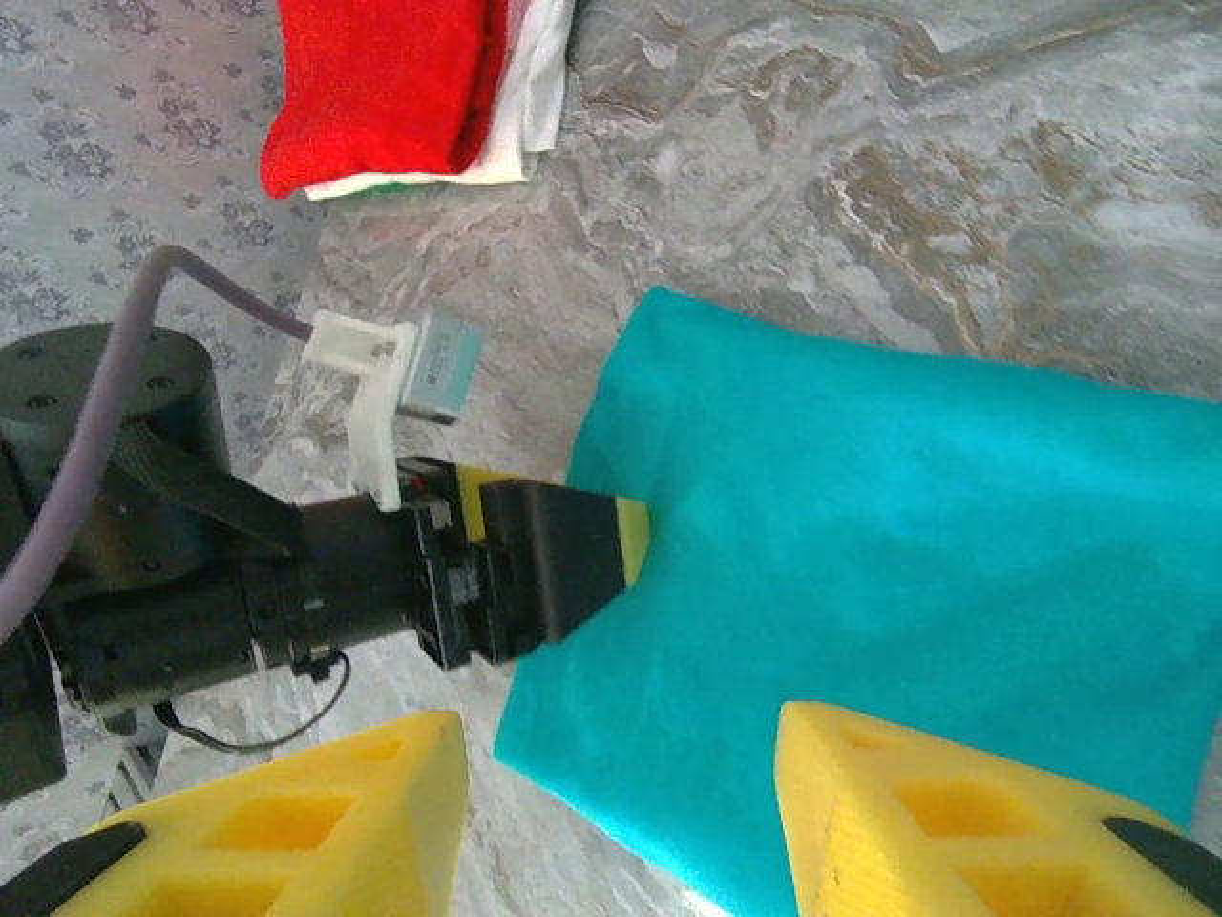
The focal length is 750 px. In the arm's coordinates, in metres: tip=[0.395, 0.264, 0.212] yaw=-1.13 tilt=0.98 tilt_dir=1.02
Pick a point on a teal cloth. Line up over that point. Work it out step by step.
Teal cloth: at (957, 549)
Going straight down, the gripper lands at: (984, 718)
Offset right in the picture ≈ 0.000 m
Offset up in the picture ≈ 0.050 m
Picture right, in the arm's axes = (cos(yaw), sin(yaw)) = (cos(-1.13), sin(-1.13)) = (0.427, -0.904)
Picture up, in the arm's axes = (-sin(yaw), cos(yaw)) = (0.904, 0.427)
Move = offset right × picture right + offset up × picture up = 0.000 × (0.427, -0.904) + 0.050 × (0.904, 0.427) = (0.045, 0.021) m
Goal = tip + move = (0.395, 0.264) + (0.045, 0.021) = (0.440, 0.285) m
Length of the move = √(0.045² + 0.021²) = 0.050 m
Lined up to begin with (within 0.02 m)? 0.050 ≥ 0.02, so no
